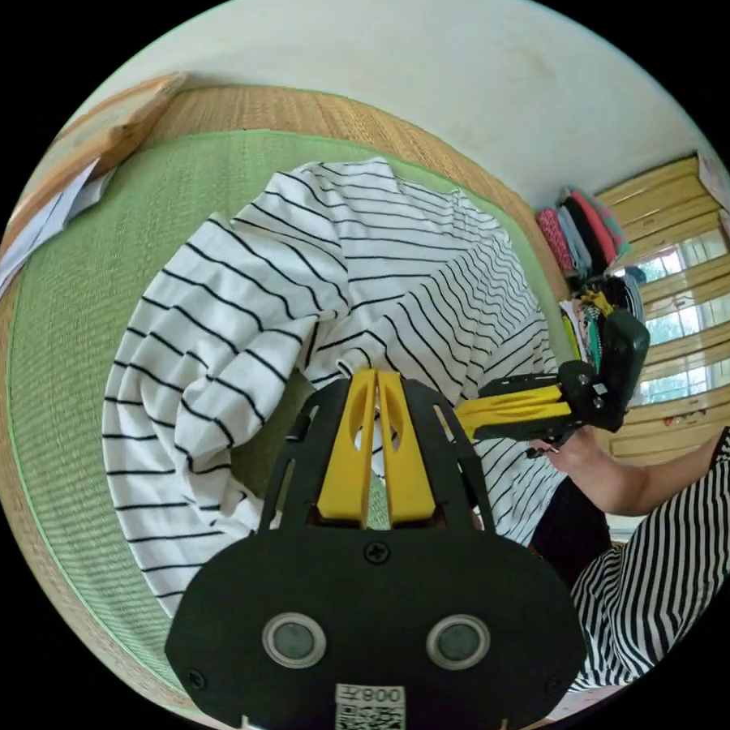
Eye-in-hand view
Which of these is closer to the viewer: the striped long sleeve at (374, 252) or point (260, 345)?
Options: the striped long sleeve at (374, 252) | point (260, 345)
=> point (260, 345)
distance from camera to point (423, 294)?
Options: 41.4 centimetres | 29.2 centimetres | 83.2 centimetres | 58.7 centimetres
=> 29.2 centimetres
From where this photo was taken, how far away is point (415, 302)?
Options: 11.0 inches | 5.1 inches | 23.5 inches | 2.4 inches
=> 11.0 inches
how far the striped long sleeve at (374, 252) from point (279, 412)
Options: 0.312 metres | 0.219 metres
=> 0.219 metres
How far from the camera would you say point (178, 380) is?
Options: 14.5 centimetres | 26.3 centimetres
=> 14.5 centimetres
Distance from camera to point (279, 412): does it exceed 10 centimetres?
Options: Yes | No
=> Yes
